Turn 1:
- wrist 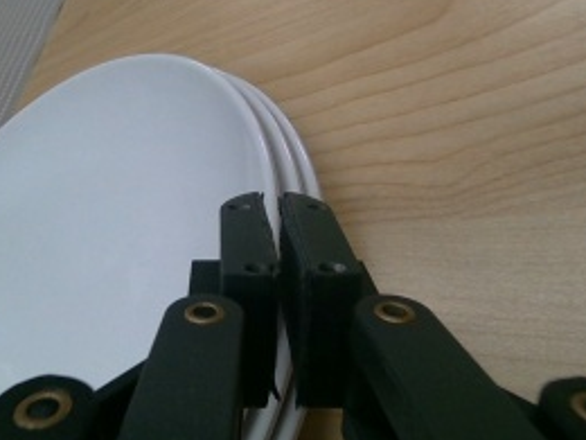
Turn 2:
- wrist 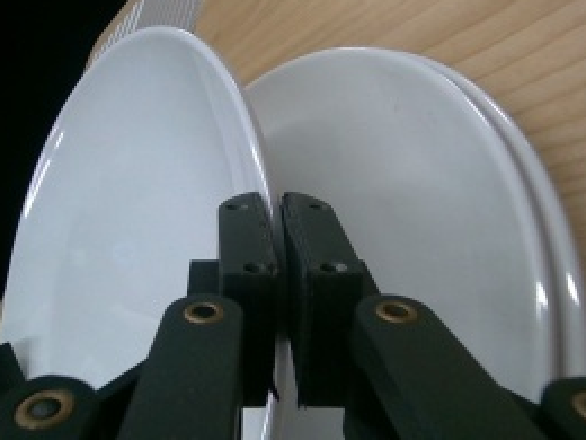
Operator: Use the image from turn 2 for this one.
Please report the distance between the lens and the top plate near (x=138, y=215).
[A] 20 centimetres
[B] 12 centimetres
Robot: A
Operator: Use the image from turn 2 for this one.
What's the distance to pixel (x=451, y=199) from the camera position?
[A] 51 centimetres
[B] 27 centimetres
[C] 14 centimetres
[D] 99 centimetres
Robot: C
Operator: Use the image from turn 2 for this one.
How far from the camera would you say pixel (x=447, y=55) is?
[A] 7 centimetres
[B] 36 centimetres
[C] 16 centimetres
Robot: C
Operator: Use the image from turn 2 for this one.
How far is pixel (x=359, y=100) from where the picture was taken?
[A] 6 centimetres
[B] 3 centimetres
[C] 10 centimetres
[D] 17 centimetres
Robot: D
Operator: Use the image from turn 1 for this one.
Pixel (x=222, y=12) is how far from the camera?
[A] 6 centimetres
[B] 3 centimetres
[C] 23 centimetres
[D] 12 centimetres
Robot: C
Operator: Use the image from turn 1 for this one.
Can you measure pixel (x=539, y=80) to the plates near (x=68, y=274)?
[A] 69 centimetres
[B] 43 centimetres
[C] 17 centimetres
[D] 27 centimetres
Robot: C
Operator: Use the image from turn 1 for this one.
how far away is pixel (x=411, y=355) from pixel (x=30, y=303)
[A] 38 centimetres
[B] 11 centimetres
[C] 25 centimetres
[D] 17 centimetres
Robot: D
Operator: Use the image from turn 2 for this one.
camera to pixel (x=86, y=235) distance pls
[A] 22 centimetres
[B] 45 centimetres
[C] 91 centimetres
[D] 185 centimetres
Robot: A
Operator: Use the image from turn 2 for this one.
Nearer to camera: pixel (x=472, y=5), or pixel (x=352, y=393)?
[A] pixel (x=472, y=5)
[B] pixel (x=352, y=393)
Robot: B
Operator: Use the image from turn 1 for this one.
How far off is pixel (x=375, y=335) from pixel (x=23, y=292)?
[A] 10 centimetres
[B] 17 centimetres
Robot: B
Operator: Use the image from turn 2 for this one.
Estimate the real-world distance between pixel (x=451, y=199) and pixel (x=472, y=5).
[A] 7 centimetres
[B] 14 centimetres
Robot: A
